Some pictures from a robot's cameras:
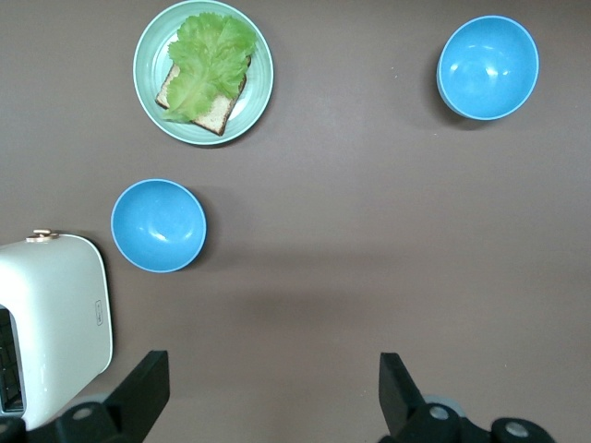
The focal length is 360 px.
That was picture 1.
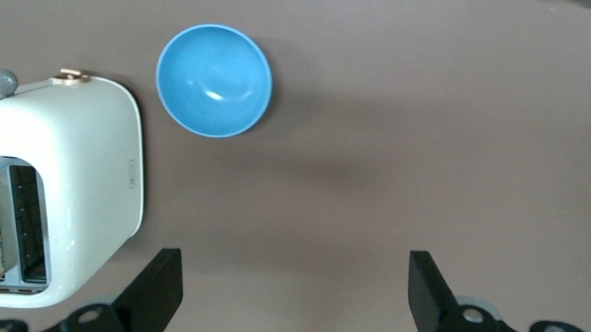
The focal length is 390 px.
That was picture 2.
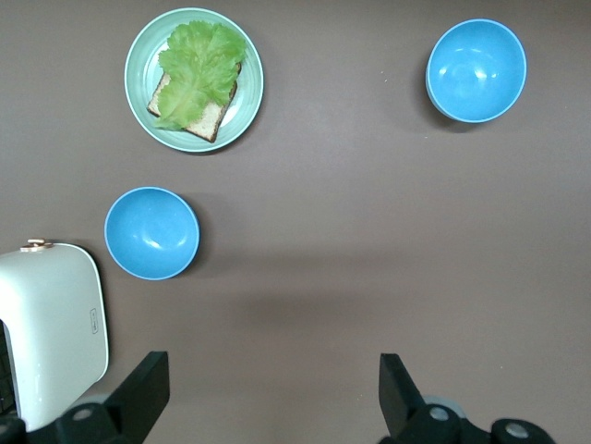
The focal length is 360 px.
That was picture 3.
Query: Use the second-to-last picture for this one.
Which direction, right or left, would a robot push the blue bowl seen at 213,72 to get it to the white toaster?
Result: Left
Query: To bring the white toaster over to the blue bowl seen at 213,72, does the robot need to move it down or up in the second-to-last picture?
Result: Up
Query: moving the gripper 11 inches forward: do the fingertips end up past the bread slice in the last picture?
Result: No
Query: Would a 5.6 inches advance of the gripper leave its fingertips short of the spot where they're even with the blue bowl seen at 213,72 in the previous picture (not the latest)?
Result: Yes
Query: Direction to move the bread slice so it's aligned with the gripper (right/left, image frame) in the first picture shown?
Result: Right
